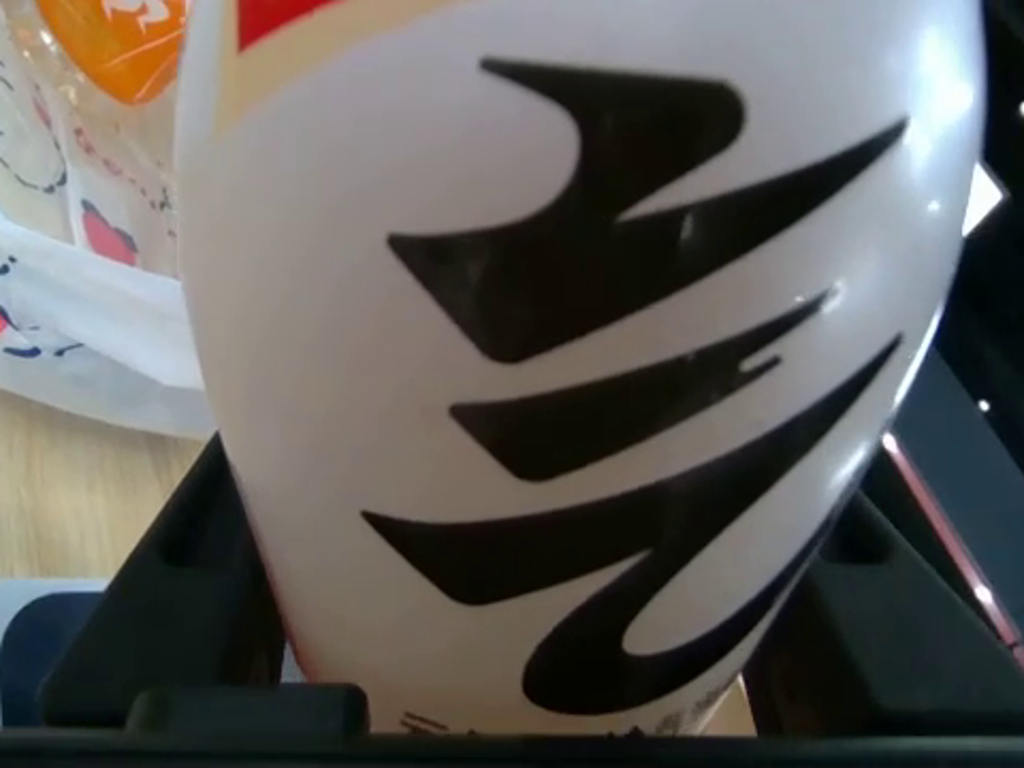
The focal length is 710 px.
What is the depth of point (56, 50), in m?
0.302
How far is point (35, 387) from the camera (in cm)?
20.3
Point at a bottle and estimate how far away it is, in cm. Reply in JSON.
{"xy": [589, 365], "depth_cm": 5.4}
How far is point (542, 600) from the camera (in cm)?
6.6
